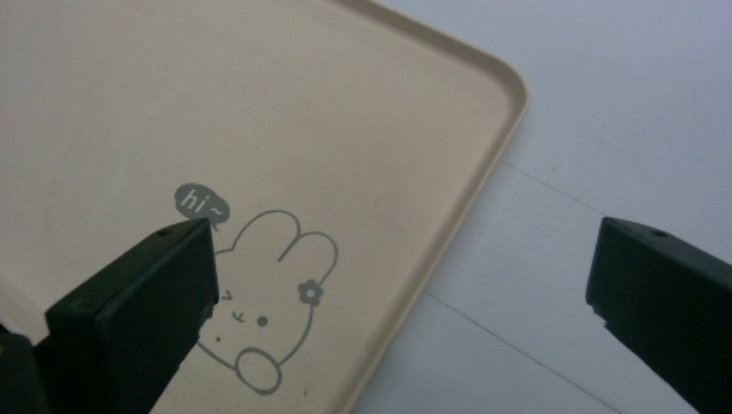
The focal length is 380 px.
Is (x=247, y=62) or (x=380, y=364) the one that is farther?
(x=247, y=62)

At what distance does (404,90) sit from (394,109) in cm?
1.7

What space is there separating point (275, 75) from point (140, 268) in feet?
0.643

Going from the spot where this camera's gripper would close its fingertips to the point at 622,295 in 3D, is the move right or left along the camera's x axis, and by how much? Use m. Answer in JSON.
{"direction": "right", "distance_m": 0.049}

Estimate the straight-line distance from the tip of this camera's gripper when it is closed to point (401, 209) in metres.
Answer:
0.088

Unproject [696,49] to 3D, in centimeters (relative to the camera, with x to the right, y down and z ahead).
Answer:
(24.7, -11.7, 27.8)

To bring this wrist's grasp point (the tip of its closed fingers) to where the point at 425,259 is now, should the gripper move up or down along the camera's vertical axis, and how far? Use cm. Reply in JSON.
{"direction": "down", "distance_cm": 2.0}

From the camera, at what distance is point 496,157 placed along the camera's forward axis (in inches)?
8.41

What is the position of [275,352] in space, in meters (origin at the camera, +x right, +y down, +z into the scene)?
(-0.039, 0.064, 0.164)

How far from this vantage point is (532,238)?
0.199m

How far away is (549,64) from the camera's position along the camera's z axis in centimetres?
26.0

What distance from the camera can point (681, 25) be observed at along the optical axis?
0.290m

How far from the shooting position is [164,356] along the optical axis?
70mm

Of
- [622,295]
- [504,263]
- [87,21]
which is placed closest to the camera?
[622,295]

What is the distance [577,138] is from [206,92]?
231 millimetres

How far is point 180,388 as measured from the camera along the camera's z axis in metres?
0.155

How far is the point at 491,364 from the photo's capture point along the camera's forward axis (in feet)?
0.554

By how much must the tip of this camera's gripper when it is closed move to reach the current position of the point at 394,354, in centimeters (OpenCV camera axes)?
(0.4, 6.0, 5.6)

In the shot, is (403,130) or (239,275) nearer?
(239,275)

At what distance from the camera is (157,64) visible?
0.237 m

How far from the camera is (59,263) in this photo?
0.175 metres

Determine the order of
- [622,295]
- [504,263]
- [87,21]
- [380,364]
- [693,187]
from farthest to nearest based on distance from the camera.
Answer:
[87,21], [693,187], [504,263], [380,364], [622,295]

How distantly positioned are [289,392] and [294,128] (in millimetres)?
139

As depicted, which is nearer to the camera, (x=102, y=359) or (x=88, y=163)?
(x=102, y=359)

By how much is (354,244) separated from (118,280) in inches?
5.18

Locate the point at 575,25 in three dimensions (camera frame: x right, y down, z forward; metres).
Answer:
(0.159, -0.138, 0.282)
